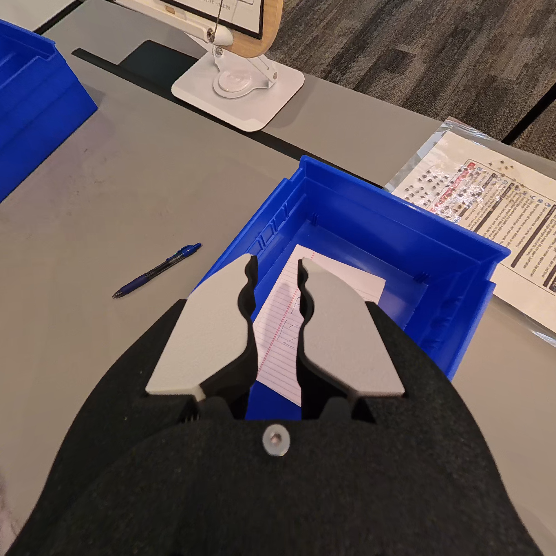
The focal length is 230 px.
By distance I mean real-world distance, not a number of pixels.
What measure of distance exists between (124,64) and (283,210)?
55.9 centimetres

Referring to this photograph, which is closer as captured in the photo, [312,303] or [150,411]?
[150,411]

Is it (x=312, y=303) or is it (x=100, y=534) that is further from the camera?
(x=312, y=303)

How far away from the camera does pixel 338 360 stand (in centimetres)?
7.0

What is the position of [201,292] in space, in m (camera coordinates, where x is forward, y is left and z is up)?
(0.095, 0.031, -0.006)

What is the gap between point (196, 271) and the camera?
336 mm

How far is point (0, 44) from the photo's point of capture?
1.452 ft

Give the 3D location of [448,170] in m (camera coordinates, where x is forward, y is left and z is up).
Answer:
(0.344, -0.251, 0.158)

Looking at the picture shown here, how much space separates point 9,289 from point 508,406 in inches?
26.63

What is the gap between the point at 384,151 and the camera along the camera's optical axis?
0.367m

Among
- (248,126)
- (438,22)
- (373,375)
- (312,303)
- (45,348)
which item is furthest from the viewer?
(438,22)

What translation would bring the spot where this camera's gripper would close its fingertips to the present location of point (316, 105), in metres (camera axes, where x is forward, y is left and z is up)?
(0.269, -0.069, 0.294)

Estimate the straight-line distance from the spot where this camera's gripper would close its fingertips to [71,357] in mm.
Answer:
346

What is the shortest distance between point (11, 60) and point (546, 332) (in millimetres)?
988

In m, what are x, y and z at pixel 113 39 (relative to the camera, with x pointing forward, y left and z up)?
(0.533, 0.377, 0.545)

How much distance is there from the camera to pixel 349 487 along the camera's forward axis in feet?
0.140

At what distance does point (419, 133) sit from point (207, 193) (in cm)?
35.0

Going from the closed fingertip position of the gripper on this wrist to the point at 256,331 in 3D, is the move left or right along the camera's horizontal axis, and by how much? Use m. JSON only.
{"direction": "left", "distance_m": 0.027}

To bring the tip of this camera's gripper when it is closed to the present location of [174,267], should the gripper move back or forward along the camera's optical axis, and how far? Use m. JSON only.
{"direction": "forward", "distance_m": 0.198}

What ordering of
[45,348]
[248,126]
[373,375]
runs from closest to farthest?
[373,375]
[45,348]
[248,126]

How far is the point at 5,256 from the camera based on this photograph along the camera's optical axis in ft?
1.234

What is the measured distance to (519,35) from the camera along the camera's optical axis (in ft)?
4.560

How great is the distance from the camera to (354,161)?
1.203ft

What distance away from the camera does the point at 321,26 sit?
161.3cm

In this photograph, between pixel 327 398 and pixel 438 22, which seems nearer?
pixel 327 398

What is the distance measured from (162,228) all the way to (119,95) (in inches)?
13.43

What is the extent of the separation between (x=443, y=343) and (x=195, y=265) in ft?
1.001
